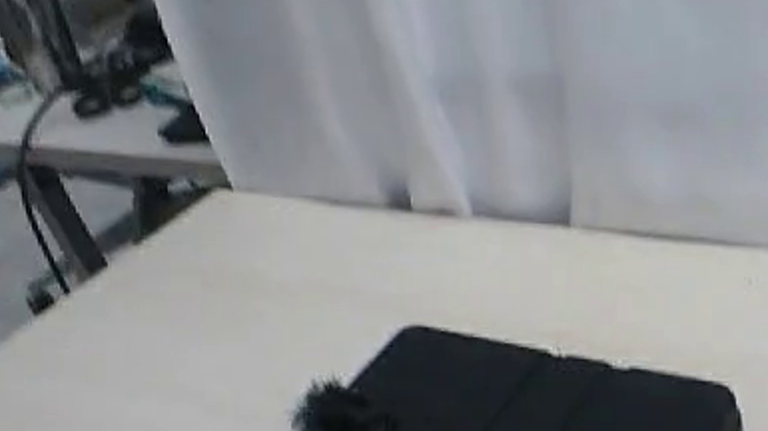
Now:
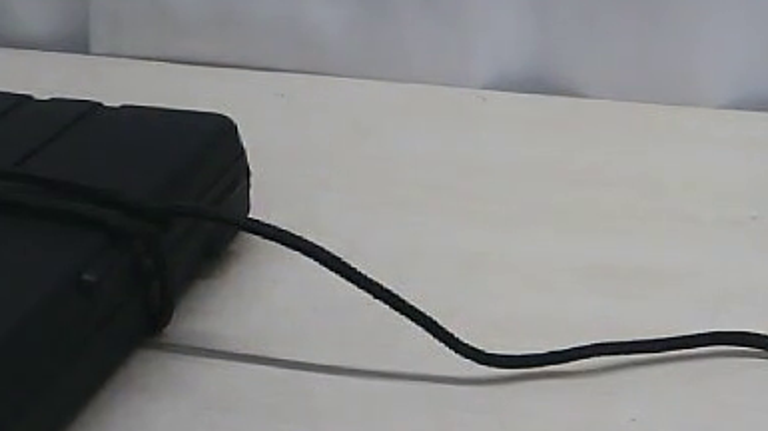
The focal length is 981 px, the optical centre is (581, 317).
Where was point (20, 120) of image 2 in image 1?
[544, 386]
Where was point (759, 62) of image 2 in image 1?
out of view
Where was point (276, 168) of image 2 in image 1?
[755, 389]
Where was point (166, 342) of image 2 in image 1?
out of view
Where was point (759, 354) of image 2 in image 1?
out of view
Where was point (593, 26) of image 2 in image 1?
out of view
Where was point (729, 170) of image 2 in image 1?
out of view
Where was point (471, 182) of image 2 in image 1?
out of view
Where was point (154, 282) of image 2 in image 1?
out of view
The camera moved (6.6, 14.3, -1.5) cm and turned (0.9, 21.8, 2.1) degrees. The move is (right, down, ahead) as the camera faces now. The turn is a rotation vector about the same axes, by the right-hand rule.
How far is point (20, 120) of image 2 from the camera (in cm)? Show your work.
Match in image 1: (544, 386)
Lens distortion: small
Without the rotation = (544, 386) rotated by (-0.9, -21.8, -2.1) degrees = (148, 418)
Parallax in y = 418 − 120 = 298 px
Pixels from centre = 418 − 317 = 101 px
Depth = (focal length × move down − pixels from centre × move ahead) / parallax = (981 × 14.3 − 101 × (-1.5)) / 298 = (14028.3 − (-151.5)) / 298 = 14179.8 / 298 = 47.6 cm
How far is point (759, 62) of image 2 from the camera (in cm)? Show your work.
Match in image 1: out of view, so can't triangulate
Depth by eye ≈ 69.1 cm
